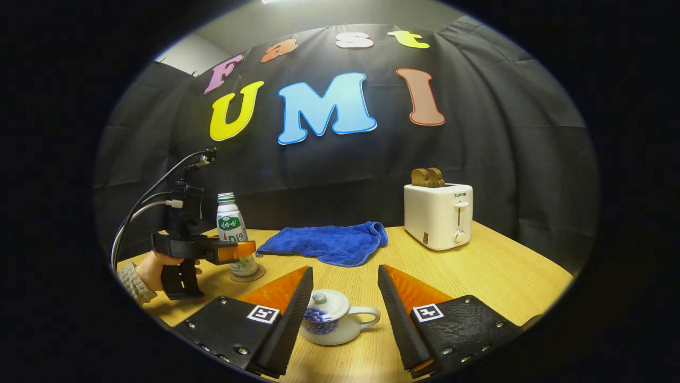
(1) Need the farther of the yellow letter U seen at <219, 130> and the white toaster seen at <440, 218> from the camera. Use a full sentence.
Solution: For the yellow letter U seen at <219, 130> versus the white toaster seen at <440, 218>, the deeper object is the yellow letter U.
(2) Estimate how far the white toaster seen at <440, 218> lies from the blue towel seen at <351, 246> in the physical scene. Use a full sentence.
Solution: The straight-line distance between the blue towel seen at <351, 246> and the white toaster seen at <440, 218> is 23.1 centimeters.
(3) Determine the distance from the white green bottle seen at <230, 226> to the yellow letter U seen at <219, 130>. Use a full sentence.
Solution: A straight line from the white green bottle seen at <230, 226> to the yellow letter U seen at <219, 130> would be 62.9 centimeters long.
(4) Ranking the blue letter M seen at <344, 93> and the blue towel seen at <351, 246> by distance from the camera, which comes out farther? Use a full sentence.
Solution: Between the blue letter M seen at <344, 93> and the blue towel seen at <351, 246>, the greater distance from the camera belongs to the blue letter M.
